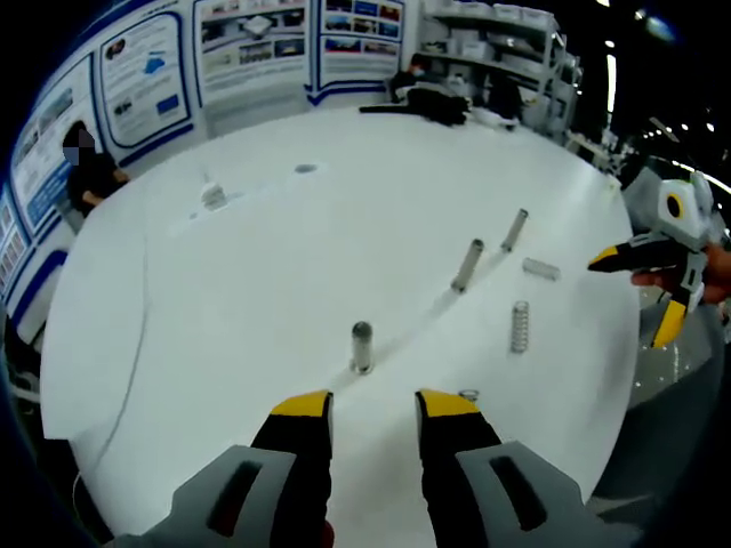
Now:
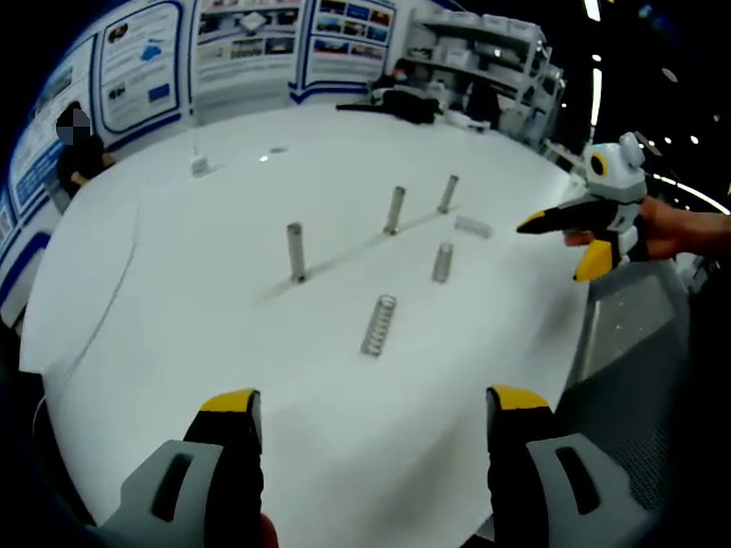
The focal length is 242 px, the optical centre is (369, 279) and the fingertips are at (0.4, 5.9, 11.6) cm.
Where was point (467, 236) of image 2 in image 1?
[537, 281]
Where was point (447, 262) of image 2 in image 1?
[523, 323]
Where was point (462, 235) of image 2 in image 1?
[531, 280]
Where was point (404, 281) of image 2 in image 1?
[482, 357]
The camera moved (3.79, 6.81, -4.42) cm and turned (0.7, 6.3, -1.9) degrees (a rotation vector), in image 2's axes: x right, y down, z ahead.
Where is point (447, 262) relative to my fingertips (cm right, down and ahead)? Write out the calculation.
Match in image 1: (523, 323)
Lens distortion: too large to triangulate
Estimated depth ≈ 25.2 cm
Right of the camera ≈ 8.4 cm
Down from the camera ≈ -1.9 cm
Offset = (right, down, depth) - fingertips = (8.4, -1.9, 25.2) - (0.4, 5.9, 11.6) = (8.0, -7.8, 13.6) cm
Between the fingers? no
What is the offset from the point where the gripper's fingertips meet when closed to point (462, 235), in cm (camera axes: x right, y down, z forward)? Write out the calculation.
Match in image 1: (531, 280)
Lens distortion: too large to triangulate
Estimated depth ≈ 30.1 cm
Right of the camera ≈ 12.2 cm
Down from the camera ≈ -5.8 cm
Offset = (right, down, depth) - fingertips = (12.2, -5.8, 30.1) - (0.4, 5.9, 11.6) = (11.8, -11.7, 18.5) cm
Between the fingers? no
